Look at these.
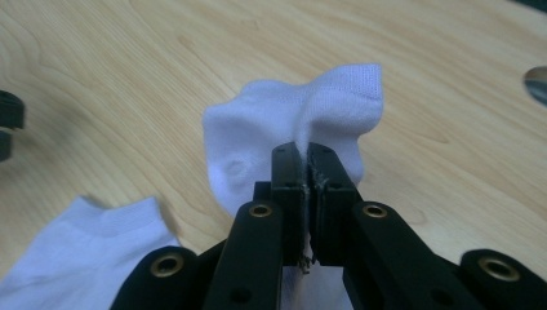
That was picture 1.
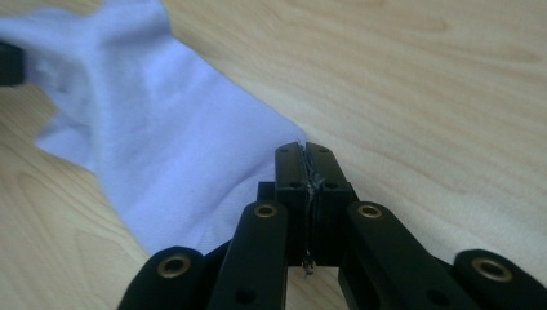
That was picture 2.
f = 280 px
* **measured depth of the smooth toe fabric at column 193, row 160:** 119 mm
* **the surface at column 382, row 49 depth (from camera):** 169 mm
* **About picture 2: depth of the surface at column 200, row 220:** 107 mm
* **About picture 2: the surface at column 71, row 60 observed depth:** 114 mm
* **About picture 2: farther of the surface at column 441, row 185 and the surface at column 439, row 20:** the surface at column 439, row 20
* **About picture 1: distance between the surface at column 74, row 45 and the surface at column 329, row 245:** 304 mm
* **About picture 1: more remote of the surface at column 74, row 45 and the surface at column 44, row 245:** the surface at column 74, row 45
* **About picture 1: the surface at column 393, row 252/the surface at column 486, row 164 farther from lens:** the surface at column 486, row 164
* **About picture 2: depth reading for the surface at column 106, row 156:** 110 mm
